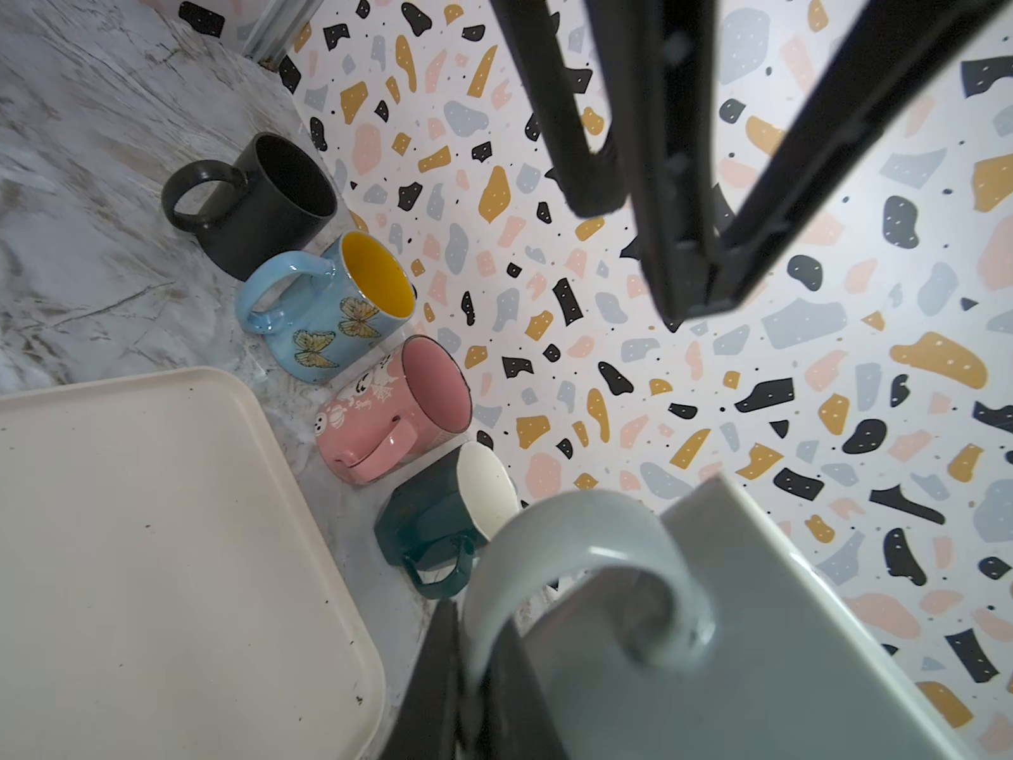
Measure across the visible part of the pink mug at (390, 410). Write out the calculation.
Real size ≈ 13.8 cm
Edges: (319, 451), (460, 371)
Size in the image = √((460 - 319)² + (451 - 371)²) = 162 px
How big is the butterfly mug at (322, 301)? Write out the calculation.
Real size ≈ 13.2 cm
Edges: (267, 344), (389, 251)
Size in the image = √((389 - 267)² + (344 - 251)²) = 153 px
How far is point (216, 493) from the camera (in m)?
0.289
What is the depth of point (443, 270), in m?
0.602
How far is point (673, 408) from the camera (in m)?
0.517
